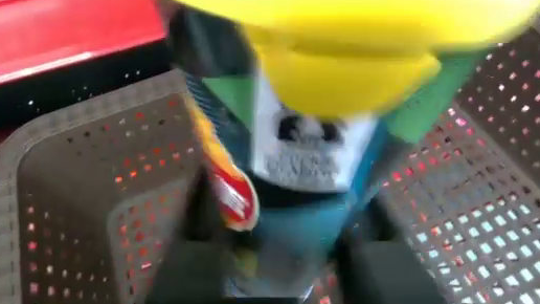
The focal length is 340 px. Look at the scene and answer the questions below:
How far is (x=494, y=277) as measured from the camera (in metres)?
0.244

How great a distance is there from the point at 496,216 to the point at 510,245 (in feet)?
0.071

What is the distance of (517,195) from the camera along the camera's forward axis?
0.882 feet

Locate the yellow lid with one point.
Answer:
(347,2)

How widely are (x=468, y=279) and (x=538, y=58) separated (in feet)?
0.534

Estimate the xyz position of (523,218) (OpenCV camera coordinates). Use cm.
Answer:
(18.6, 4.9, 26.1)

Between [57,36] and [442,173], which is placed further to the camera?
[442,173]

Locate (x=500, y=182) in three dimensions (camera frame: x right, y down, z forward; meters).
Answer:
(0.179, 0.024, 0.274)

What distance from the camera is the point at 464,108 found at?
30.4 cm

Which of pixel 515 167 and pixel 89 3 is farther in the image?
pixel 515 167

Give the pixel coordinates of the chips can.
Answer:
[322,158]

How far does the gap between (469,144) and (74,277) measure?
12.02 inches

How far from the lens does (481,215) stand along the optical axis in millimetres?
263

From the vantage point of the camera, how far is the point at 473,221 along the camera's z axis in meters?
0.262

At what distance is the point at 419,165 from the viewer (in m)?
0.283

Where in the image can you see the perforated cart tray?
(74, 200)

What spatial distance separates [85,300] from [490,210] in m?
0.286

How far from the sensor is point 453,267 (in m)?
0.248

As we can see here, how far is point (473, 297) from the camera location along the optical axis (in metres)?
0.238
